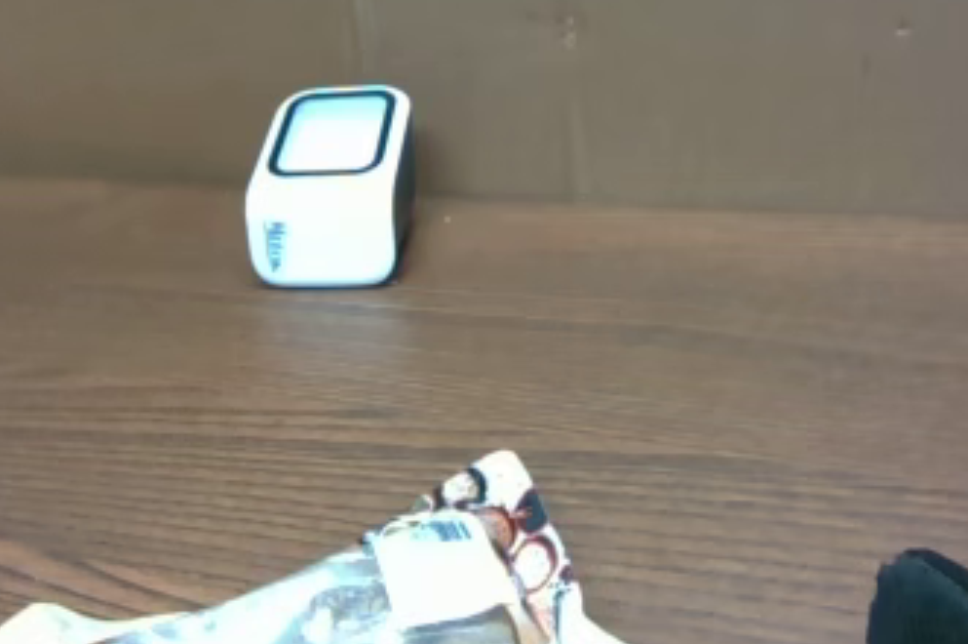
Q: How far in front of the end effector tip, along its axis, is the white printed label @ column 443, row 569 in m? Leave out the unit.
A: 0.166
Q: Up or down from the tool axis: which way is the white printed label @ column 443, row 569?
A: down
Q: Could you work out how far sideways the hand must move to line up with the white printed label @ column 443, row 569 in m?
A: 0.005 to the right
